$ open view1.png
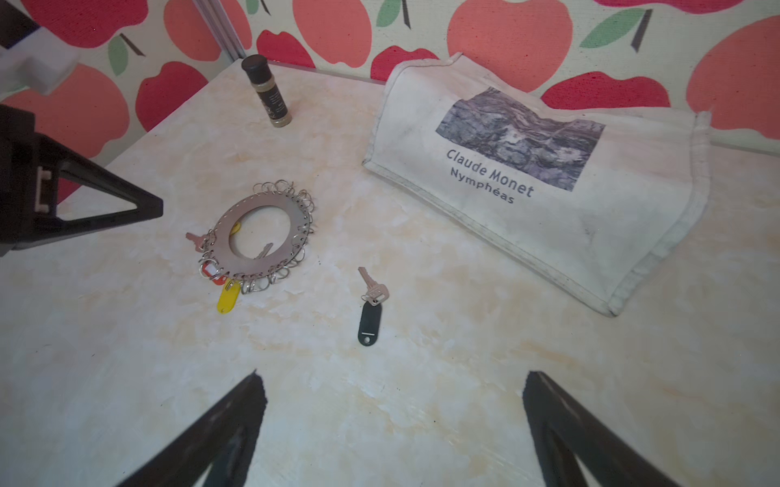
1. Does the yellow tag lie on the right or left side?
Left
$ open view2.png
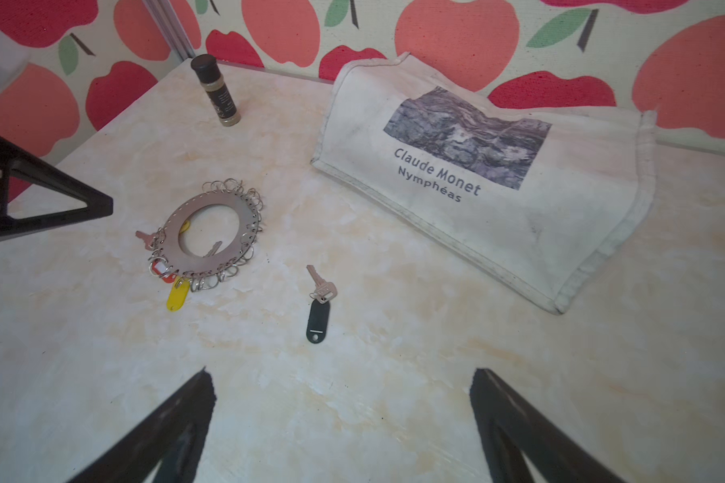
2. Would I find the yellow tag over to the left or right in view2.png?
Left
